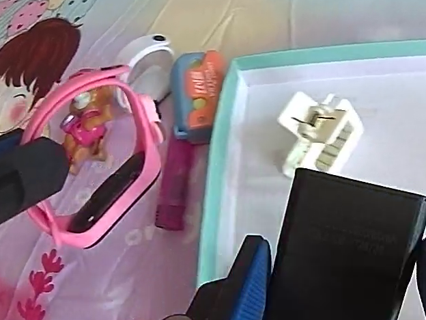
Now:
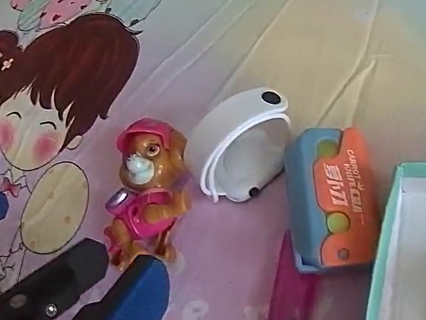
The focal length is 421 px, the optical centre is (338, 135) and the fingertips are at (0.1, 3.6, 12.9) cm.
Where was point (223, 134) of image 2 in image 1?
[128, 63]
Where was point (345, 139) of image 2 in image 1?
[207, 57]
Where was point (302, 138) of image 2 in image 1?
[179, 60]
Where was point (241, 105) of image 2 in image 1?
[138, 45]
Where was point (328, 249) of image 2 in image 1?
[192, 118]
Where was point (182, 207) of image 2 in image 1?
[108, 115]
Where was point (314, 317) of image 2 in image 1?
[193, 174]
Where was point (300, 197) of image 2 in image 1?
[176, 92]
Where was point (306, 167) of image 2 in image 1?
[180, 75]
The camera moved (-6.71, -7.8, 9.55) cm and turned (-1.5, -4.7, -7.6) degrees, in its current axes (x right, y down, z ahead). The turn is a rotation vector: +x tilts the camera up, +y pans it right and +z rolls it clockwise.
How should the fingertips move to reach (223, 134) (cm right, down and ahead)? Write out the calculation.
Match in image 1: (128, 63)
Lens distortion: too large to triangulate
Depth ≈ 18.7 cm
Right of the camera ≈ -5.3 cm
Down from the camera ≈ -0.1 cm
Offset = (right, down, depth) - fingertips = (-5.3, -0.1, 18.7) - (0.1, 3.6, 12.9) = (-5.4, -3.7, 5.8) cm
Between the fingers? no
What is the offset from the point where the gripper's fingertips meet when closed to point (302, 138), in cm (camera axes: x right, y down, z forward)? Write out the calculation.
Match in image 1: (179, 60)
Lens distortion: too large to triangulate
Depth ≈ 20.3 cm
Right of the camera = (x - centre x) × depth / focal length = (302 - 338) × 20.3 / 421 = -1.7 cm
Down from the camera = (y - centre y) × depth / focal length = (138 - 135) × 20.3 / 421 = 0.1 cm
Offset = (right, down, depth) - fingertips = (-1.7, 0.1, 20.3) - (0.1, 3.6, 12.9) = (-1.8, -3.5, 7.4) cm
Between the fingers? no
